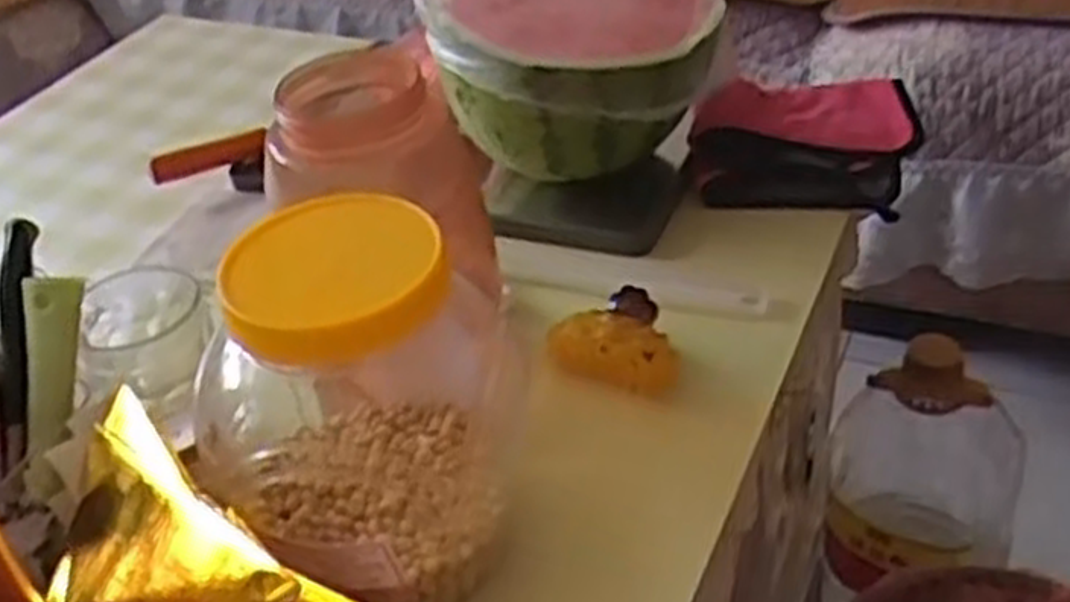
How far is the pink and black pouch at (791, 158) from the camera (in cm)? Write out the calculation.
Edge pixels: (690, 133), (916, 151)
Physical span: about 16.9 cm
Span in pixels = sqrt((916 - 690)^2 + (151 - 133)^2) = 227 px
Focal length: about 1150 px
Depth = focal length * physical span / span in pixels = 1150 * 16.9 / 227 = 85.6 cm
